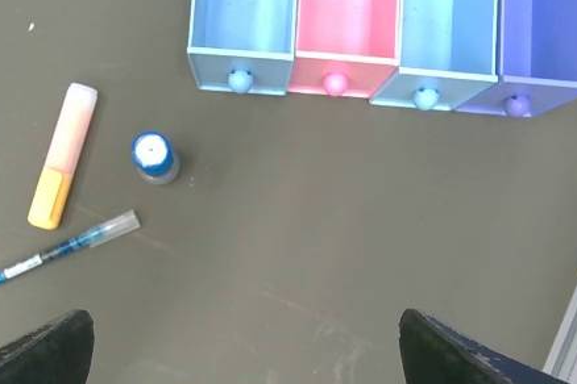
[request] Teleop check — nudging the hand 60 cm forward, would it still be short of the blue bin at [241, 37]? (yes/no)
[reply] No.
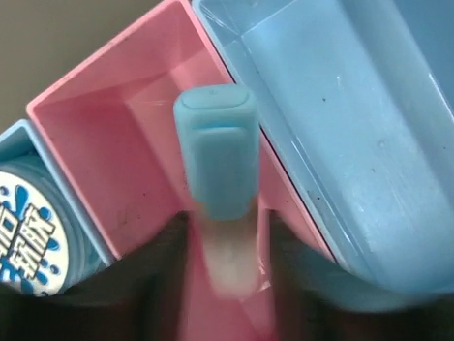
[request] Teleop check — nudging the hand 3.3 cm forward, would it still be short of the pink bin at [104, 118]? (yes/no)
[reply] Yes.
